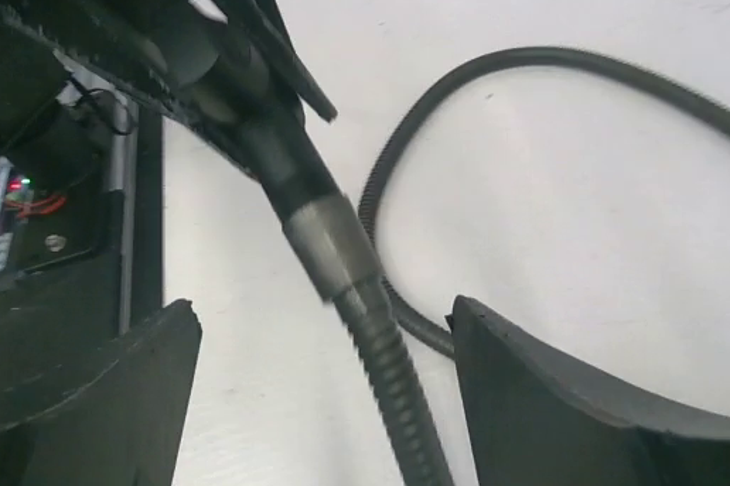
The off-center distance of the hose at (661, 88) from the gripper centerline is 23.2cm right.
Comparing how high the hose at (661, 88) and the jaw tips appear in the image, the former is higher.
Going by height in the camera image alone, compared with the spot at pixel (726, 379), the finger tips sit higher.
